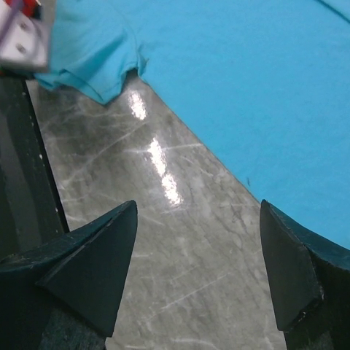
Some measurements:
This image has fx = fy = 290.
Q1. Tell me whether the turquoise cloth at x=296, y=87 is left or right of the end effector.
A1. right

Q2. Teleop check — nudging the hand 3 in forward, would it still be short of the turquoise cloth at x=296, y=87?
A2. Yes.

